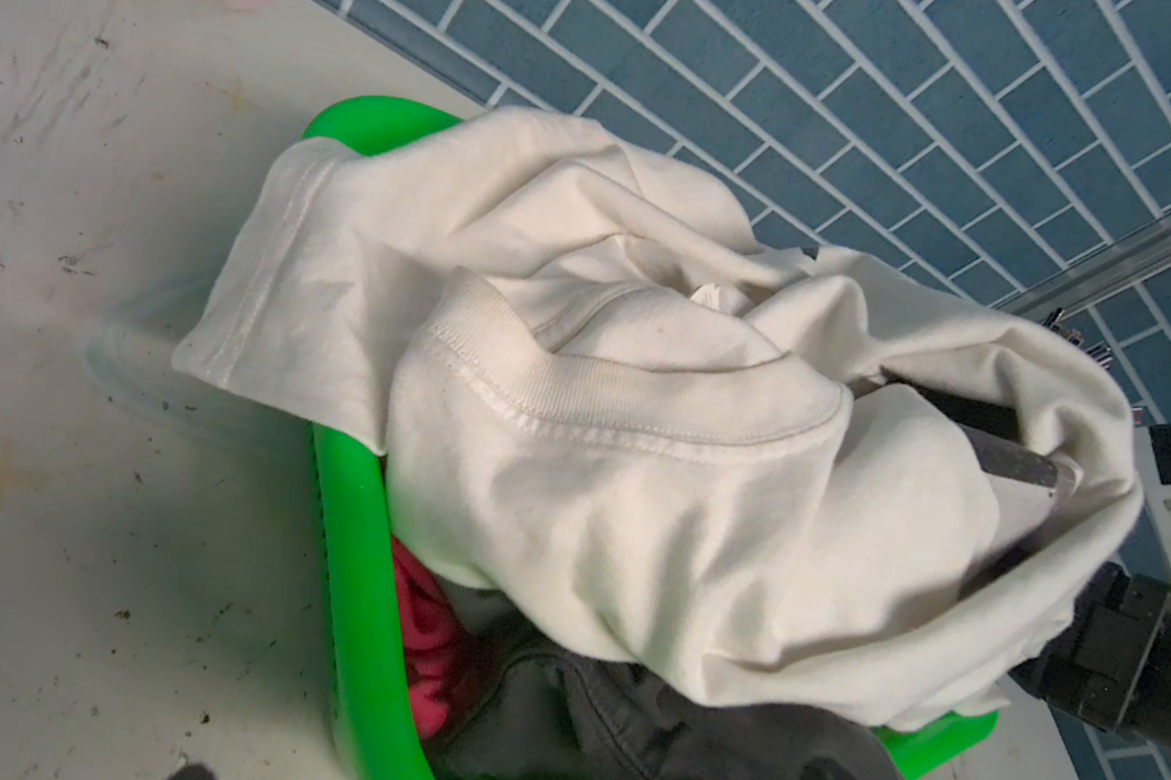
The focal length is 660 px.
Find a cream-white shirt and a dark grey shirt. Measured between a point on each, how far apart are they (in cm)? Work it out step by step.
Cream-white shirt: at (657, 497), depth ≈ 18.6 cm
Dark grey shirt: at (666, 745), depth ≈ 19.5 cm
Difference across the image ≈ 6.9 cm
Depth difference = 19.5 − 18.6 = 0.9 cm
Straight-line distance = √(difference across the image² + depth difference²) = √(6.9² + 0.9²) = 7.0 cm
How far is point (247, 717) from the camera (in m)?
0.227
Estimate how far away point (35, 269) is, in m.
0.252
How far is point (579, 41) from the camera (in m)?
0.494
